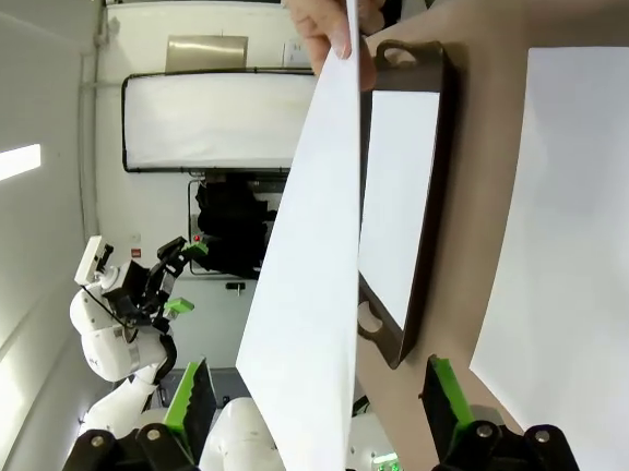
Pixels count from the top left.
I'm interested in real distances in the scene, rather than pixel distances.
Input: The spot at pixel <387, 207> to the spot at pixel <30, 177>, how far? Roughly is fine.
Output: 3.1 m
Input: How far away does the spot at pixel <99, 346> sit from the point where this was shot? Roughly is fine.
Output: 0.6 m
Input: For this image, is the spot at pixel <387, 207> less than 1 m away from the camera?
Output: yes
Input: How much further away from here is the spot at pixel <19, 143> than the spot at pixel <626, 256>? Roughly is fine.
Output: 2.1 m
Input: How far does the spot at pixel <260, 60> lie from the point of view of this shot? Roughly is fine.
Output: 3.8 m
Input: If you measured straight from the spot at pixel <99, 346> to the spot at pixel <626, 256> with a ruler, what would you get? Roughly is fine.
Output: 0.7 m
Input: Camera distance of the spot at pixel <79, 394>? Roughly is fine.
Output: 3.3 m
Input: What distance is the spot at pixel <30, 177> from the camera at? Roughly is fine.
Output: 2.5 m
